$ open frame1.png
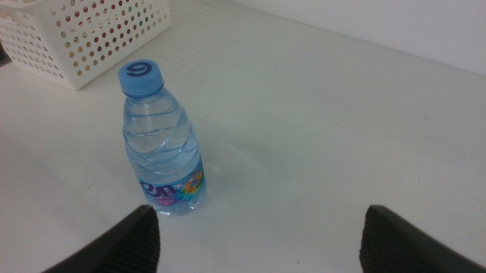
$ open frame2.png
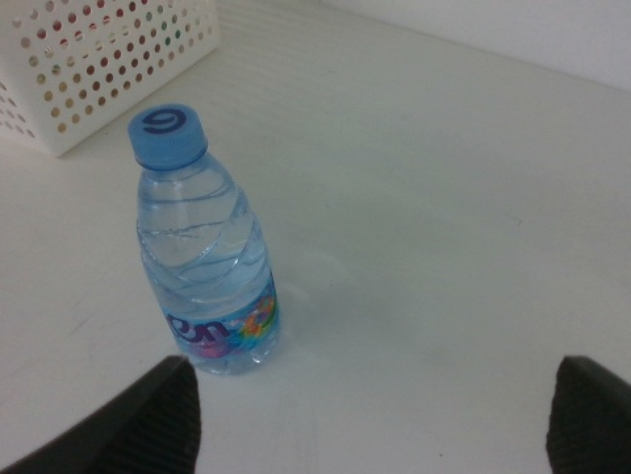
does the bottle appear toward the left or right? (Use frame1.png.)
left

